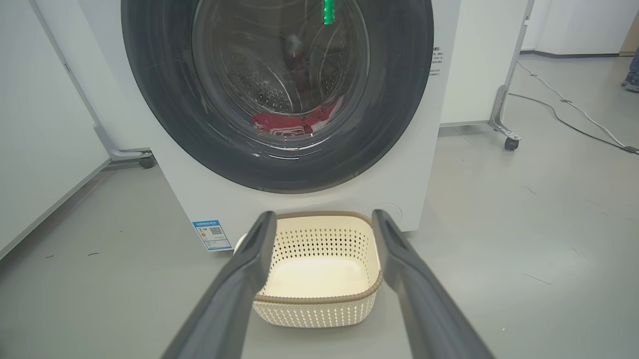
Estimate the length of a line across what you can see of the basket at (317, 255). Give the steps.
Real size ≈ 24.5 cm
Edge pixels: (317, 212), (317, 327)
Apparent size = 327 - 212 = 115 px
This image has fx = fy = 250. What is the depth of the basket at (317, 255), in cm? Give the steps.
Distance from the camera = focal length × real size / apparent size = 250 × 24.5 / 115 = 53.3 cm
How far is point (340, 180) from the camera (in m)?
0.502
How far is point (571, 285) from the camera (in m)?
0.532
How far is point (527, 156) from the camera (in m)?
1.006
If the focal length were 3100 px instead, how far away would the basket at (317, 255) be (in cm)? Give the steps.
Distance from the camera = focal length × real size / apparent size = 3100 × 24.5 / 115 = 660.4 cm
